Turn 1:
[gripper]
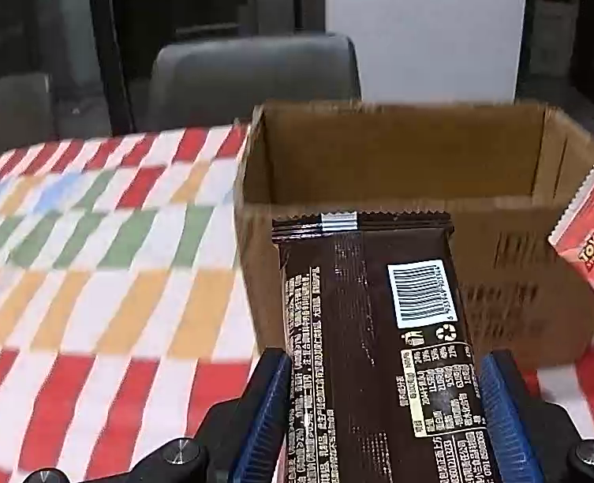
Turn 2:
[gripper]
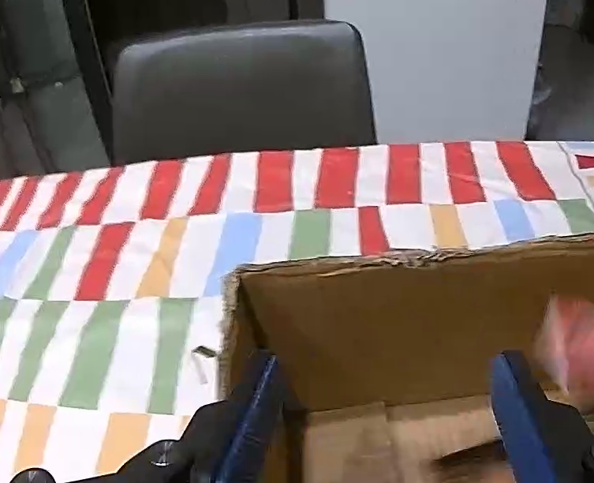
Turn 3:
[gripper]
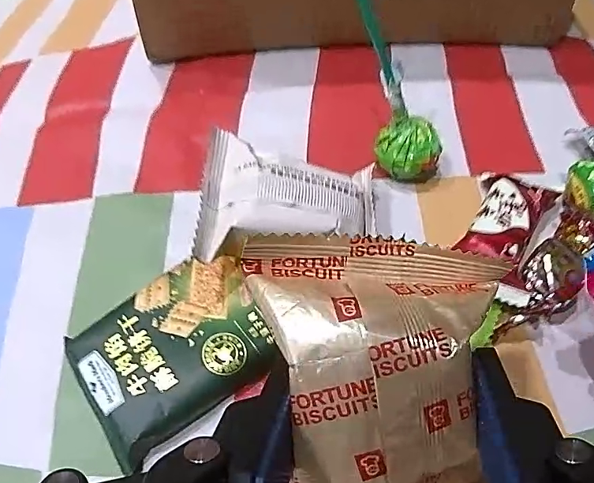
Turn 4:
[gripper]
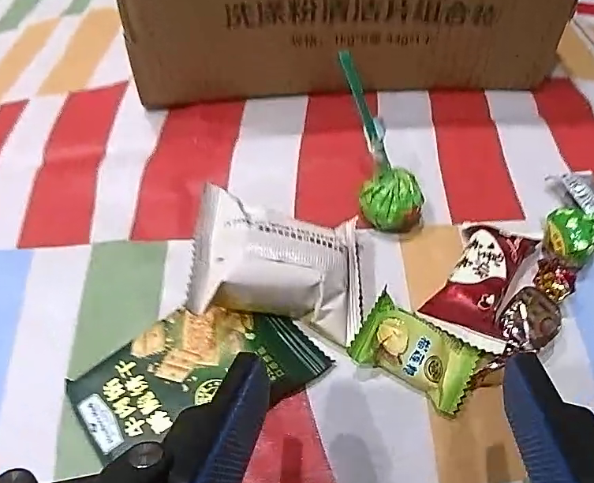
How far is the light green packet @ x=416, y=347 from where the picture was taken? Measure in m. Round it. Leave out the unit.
0.15
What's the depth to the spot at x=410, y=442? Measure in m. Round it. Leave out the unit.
0.15
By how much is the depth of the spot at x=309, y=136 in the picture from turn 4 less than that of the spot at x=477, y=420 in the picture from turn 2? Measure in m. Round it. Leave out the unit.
0.05
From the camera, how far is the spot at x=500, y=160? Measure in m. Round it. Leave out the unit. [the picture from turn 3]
0.19
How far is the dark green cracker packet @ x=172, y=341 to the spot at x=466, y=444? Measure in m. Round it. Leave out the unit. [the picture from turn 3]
0.09
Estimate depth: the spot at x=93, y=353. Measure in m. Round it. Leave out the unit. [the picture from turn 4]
0.17
